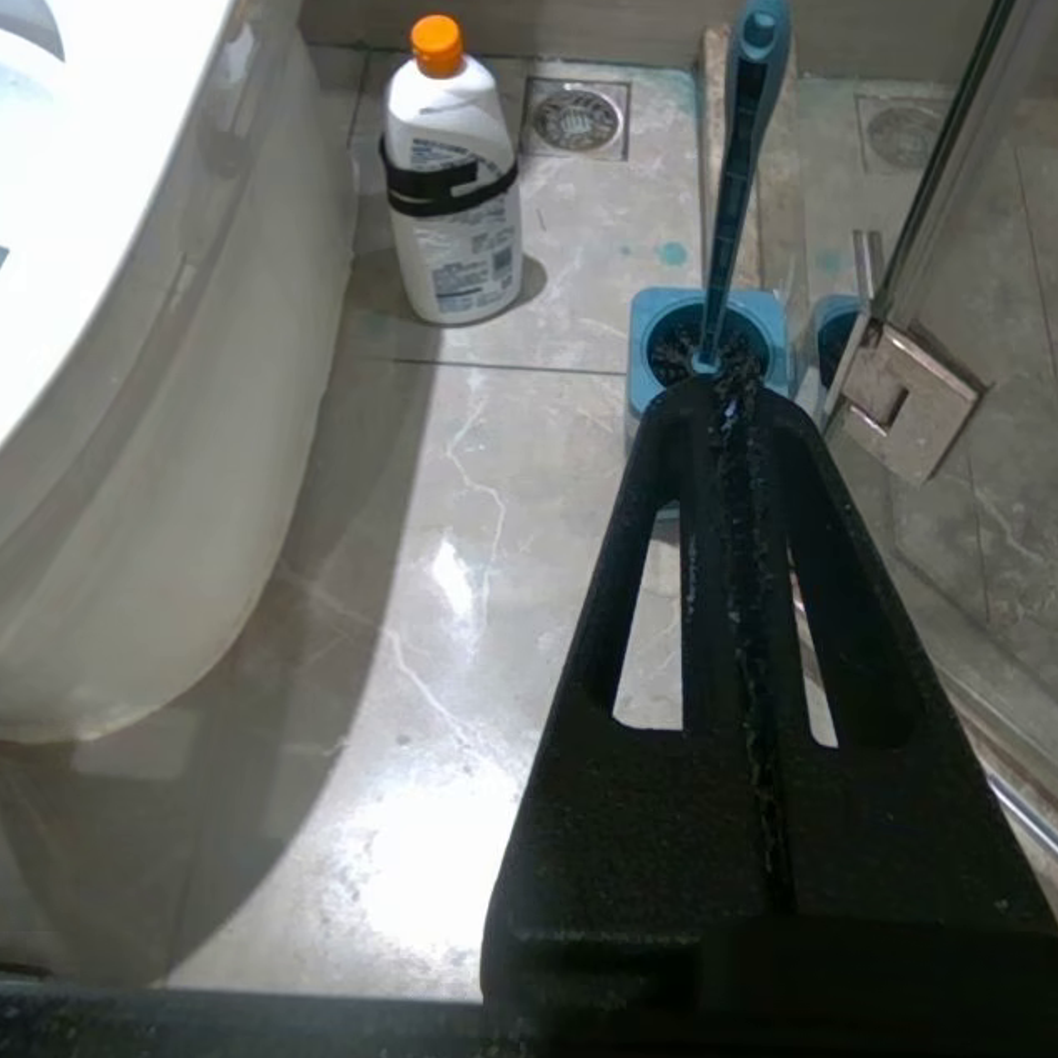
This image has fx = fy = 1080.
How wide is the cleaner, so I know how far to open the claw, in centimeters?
8.8 cm
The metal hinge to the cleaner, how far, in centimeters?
35.9 cm
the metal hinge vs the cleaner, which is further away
the cleaner
